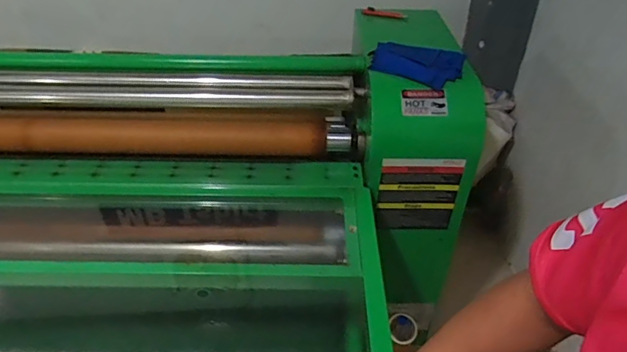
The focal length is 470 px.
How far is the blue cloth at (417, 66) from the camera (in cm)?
121.3
